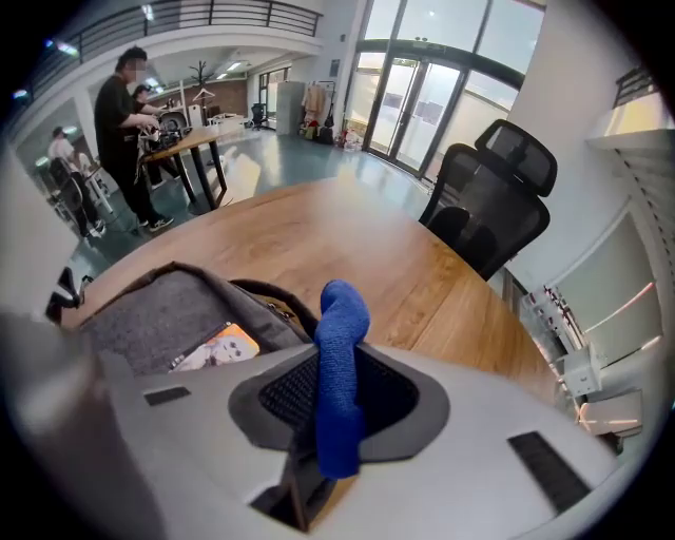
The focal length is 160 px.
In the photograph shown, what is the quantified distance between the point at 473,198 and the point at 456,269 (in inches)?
17.30

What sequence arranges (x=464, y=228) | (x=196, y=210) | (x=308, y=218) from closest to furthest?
(x=308, y=218), (x=464, y=228), (x=196, y=210)

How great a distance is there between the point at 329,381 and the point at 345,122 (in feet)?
16.194

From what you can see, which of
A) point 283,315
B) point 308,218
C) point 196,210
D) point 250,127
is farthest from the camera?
point 250,127

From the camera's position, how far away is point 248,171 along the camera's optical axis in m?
2.085

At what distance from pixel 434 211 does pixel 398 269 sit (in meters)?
0.535

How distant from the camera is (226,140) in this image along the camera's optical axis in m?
3.045

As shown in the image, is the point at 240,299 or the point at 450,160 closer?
the point at 240,299

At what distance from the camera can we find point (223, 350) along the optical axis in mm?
110

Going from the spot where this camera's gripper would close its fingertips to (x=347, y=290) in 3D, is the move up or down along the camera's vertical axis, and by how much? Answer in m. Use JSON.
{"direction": "up", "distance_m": 0.032}

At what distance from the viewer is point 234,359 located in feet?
0.360

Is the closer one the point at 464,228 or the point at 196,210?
the point at 464,228

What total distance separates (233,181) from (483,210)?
2637 millimetres

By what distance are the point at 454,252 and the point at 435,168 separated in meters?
3.479

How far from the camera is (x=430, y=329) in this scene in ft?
0.792

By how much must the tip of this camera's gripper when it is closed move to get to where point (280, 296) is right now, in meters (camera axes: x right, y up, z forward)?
(-0.068, 0.013, 0.089)

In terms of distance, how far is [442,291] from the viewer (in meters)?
0.295

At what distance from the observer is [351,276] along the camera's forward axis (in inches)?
10.92

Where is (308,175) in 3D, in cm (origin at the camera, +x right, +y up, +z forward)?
(-46.2, 139.3, 225.3)

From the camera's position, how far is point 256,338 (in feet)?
0.442

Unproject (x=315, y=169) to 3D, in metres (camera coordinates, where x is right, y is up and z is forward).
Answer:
(-0.381, 1.631, 2.444)

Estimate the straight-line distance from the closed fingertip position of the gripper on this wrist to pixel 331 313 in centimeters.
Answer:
2.0

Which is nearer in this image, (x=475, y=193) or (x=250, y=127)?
(x=475, y=193)

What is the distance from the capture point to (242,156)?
2431 millimetres

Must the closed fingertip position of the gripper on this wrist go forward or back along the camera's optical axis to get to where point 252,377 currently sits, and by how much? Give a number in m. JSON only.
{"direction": "back", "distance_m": 0.050}

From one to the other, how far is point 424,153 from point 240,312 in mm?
3981

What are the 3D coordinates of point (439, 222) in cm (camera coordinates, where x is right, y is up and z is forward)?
(46.3, 20.2, 65.1)
